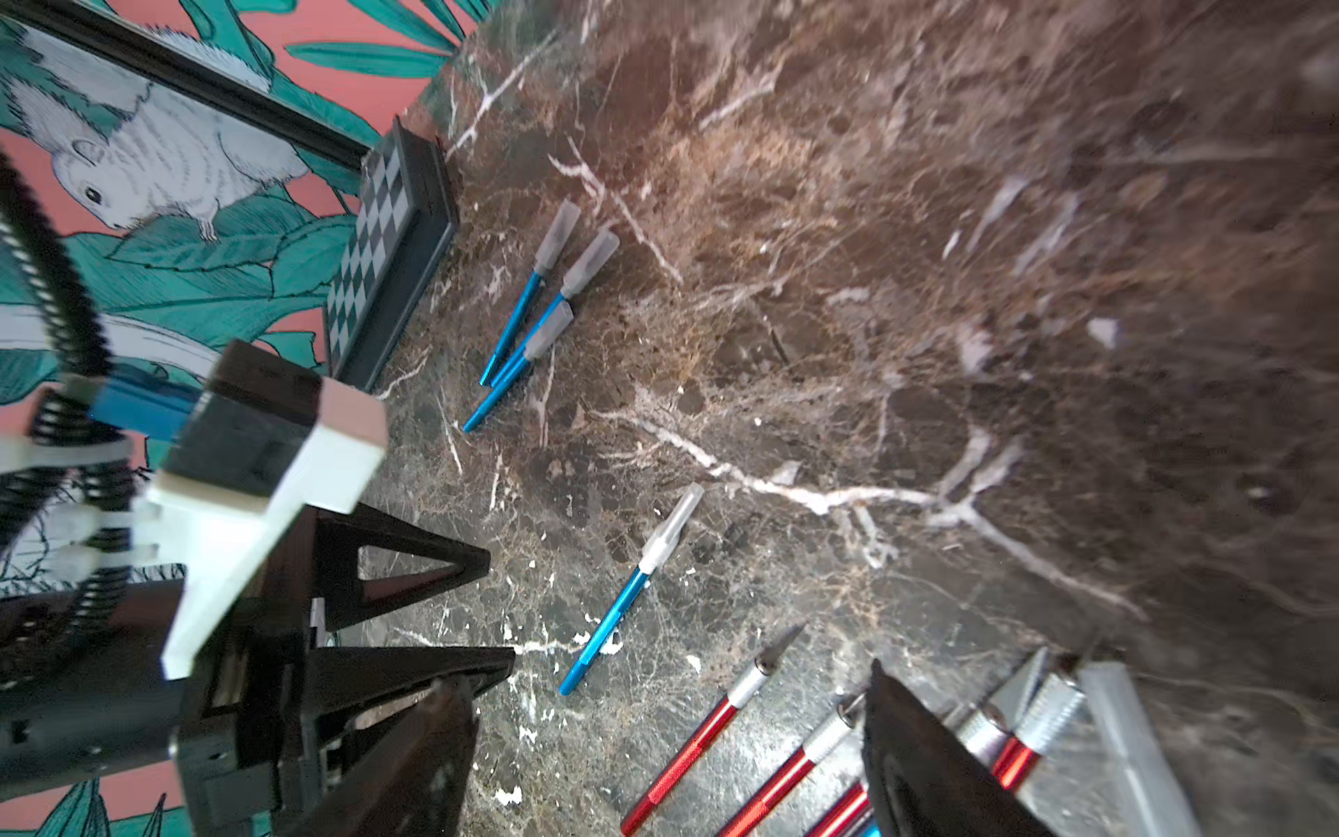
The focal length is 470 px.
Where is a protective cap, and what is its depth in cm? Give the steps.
Location: (602, 248)
Edges: (562, 295), (614, 234)
Size in pixels = sqrt((614 - 562)^2 + (295 - 234)^2) = 80 px
Physical size ≈ 4.7 cm
Distance = focal length * physical size / size in pixels = 470 * 4.7 / 80 = 27.6 cm
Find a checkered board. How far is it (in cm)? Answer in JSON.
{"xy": [402, 236], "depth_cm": 41.3}
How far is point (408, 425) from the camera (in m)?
0.458
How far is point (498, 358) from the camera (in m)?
0.343
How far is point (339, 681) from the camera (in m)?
0.161
